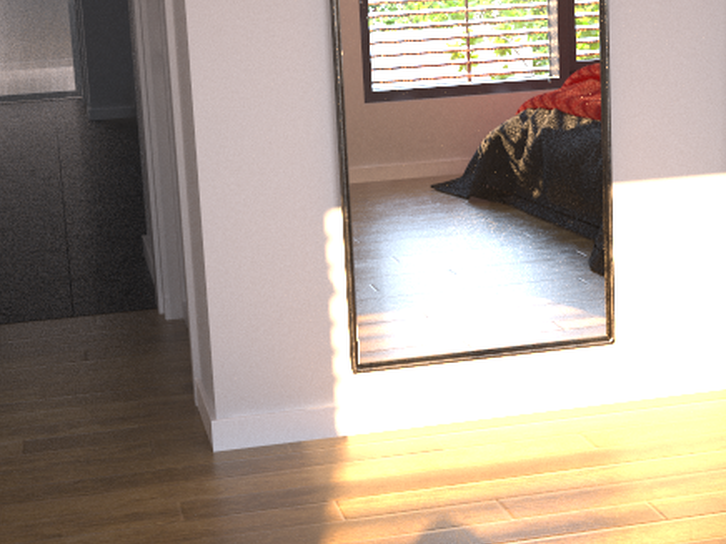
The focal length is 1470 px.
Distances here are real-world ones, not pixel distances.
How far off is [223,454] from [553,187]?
1.04m

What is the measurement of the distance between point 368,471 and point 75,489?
67cm

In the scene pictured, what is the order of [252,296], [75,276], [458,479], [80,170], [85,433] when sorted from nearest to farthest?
[458,479] < [252,296] < [85,433] < [75,276] < [80,170]

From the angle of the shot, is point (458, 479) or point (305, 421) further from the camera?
point (305, 421)

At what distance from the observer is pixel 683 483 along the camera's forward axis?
3.23 meters

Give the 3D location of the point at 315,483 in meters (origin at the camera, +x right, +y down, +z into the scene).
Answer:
(-0.11, 0.48, 3.35)

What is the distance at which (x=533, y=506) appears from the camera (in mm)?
3145

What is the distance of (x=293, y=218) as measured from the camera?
3.53 metres

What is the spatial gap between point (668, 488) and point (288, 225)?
1071 mm

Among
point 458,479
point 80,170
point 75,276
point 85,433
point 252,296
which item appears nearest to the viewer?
point 458,479

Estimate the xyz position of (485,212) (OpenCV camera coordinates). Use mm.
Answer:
(301, -147, 3612)

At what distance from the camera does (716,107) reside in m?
3.70

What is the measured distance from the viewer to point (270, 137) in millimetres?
3477

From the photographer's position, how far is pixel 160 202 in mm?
4805

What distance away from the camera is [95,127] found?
10.4 meters

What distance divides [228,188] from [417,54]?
550mm

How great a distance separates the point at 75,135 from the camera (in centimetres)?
994

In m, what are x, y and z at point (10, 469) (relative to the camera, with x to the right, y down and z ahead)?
(-0.84, 0.47, 3.55)

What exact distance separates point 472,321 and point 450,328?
57 millimetres

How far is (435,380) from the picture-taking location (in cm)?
369

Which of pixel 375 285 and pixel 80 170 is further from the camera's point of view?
pixel 80 170

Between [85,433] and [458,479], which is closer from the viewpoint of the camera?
[458,479]

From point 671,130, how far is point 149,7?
71.5 inches
